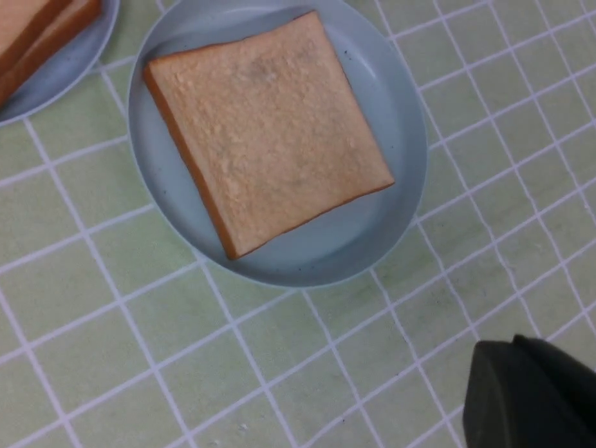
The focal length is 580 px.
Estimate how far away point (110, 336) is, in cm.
29.7
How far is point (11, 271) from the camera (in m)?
0.28
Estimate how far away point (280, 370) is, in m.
0.33
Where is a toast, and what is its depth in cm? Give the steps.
Location: (271, 133)
Endpoints: (228, 43), (311, 219)
Size in pixels = √((311 − 228)² + (219 − 43)²) = 195 px
Real size ≈ 10.9 cm
Depth = focal length × real size ÷ size in pixels = 580 × 10.9 ÷ 195 = 32.4 cm
